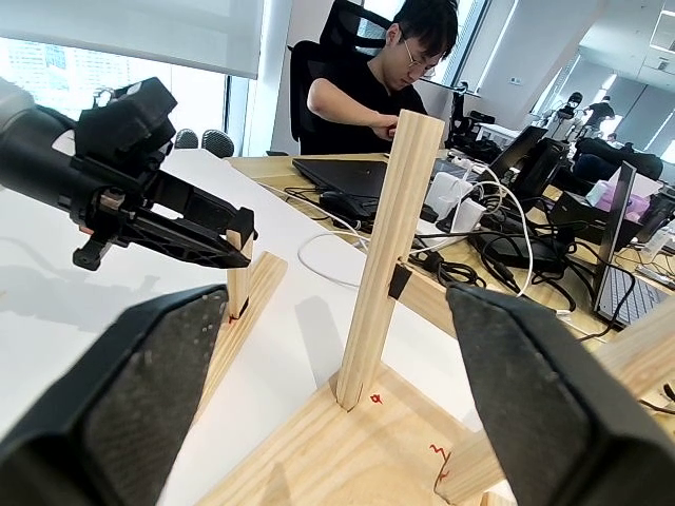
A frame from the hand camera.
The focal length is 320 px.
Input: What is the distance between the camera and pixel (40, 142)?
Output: The distance between the lens and pixel (40, 142) is 17.4 cm.
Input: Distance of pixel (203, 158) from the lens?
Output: The camera's distance to pixel (203, 158) comes out to 64.2 cm.
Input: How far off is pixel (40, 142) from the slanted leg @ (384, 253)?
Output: The distance separating the slanted leg @ (384, 253) and pixel (40, 142) is roughly 20.7 cm.
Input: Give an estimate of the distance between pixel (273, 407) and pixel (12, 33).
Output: The distance from pixel (273, 407) to pixel (12, 33) is 157.2 cm.
